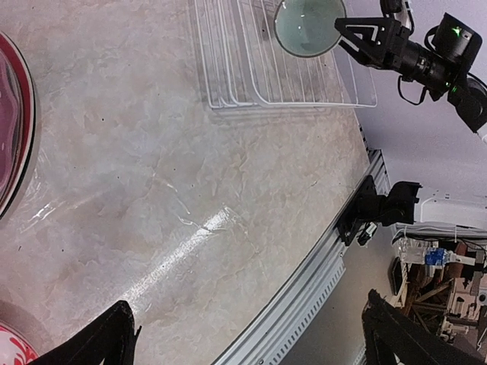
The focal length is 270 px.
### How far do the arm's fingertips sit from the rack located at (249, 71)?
Approximately 37 cm.

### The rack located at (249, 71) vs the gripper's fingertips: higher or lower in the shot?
Higher.

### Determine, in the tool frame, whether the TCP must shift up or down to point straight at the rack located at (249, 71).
Up.

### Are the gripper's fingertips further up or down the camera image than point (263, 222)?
Down.

